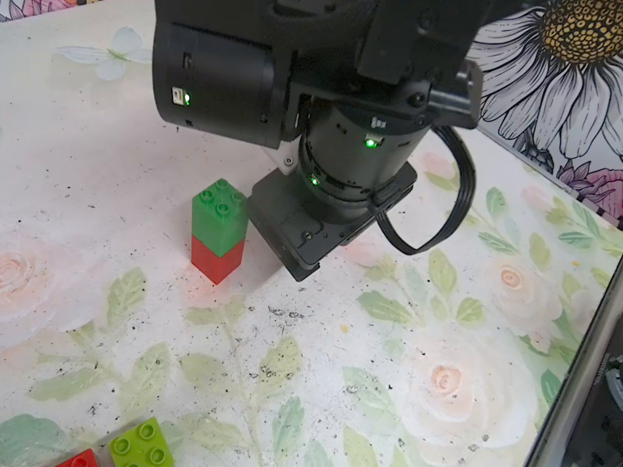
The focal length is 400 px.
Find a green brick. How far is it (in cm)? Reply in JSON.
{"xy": [218, 212], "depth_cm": 28.8}
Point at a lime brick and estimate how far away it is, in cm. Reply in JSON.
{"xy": [141, 457], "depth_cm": 24.3}
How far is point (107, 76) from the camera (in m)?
0.46
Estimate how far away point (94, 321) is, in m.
0.30
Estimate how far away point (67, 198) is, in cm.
36.0
